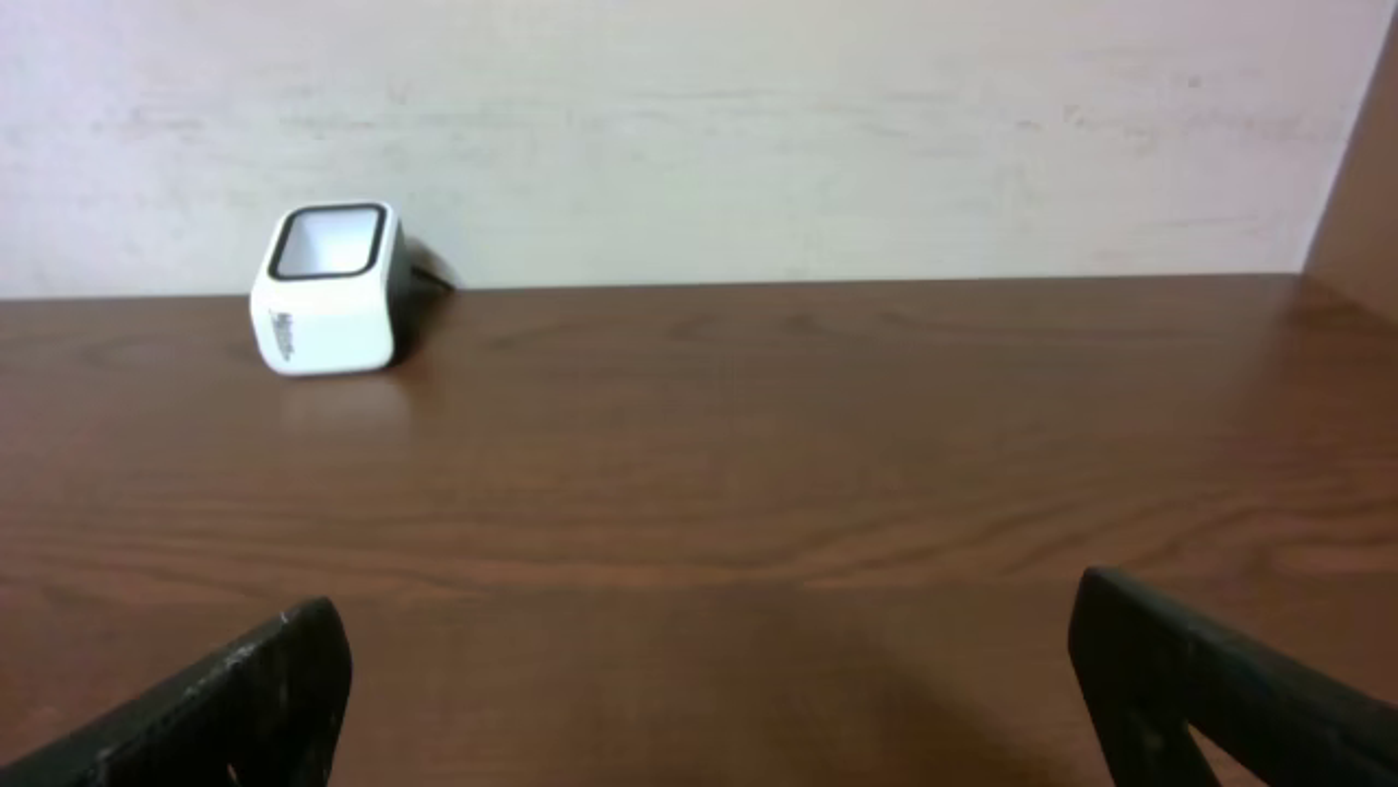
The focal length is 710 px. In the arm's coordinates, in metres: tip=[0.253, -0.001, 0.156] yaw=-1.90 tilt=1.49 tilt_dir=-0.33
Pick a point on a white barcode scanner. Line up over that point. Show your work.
White barcode scanner: at (333, 283)
Spot straight below the gripper: below the image
Error right in the image ~ -0.237 m
Error up in the image ~ 0.372 m
Image right, in the arm's axes = (cos(yaw), sin(yaw)) = (cos(-1.90), sin(-1.90)) = (-0.323, -0.946)
Image up, in the arm's axes = (-sin(yaw), cos(yaw)) = (0.946, -0.323)
Move = error right * image right + error up * image up = -0.237 * (-0.323, -0.946) + 0.372 * (0.946, -0.323) = (0.428, 0.104) m
New position = tip + move = (0.253, -0.001) + (0.428, 0.104) = (0.681, 0.103) m
Distance to move = sqrt(0.428**2 + 0.104**2) = 0.440 m
Lined up already (within 0.02 m)? 0.440 >= 0.02, so no
